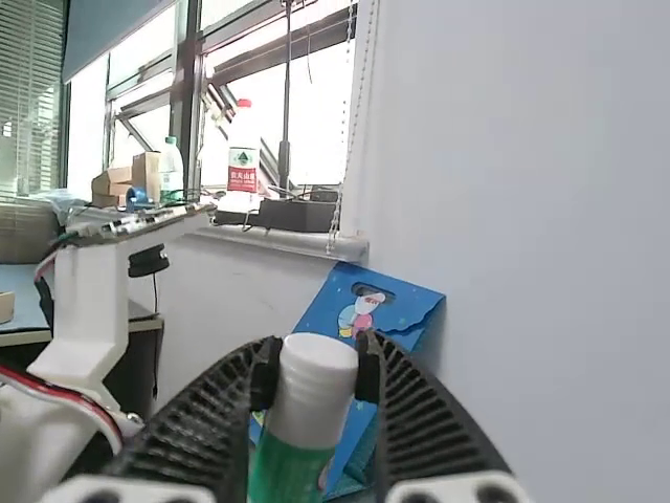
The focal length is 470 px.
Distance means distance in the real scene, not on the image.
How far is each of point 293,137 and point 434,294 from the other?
2.069 feet

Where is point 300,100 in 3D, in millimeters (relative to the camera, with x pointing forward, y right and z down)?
(1105, -103, -355)

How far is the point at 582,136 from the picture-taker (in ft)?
1.48

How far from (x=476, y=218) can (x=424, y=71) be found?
20.7cm

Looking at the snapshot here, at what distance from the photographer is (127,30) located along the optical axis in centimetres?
214.1

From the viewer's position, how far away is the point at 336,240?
0.66 m

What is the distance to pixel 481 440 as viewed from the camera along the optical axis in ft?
0.29

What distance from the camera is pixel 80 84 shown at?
2.85m

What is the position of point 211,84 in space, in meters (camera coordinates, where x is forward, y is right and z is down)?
(1.548, -0.435, -0.548)

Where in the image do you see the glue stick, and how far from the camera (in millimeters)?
[310,390], 117 millimeters

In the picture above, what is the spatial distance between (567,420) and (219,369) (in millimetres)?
436

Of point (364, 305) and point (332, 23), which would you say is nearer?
point (364, 305)

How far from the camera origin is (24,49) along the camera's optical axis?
2.90 meters

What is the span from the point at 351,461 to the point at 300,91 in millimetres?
857

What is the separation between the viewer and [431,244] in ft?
1.88

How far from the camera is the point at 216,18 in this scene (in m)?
1.52

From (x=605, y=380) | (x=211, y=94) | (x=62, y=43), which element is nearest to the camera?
(x=605, y=380)

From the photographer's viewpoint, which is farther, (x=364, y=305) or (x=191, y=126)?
(x=191, y=126)
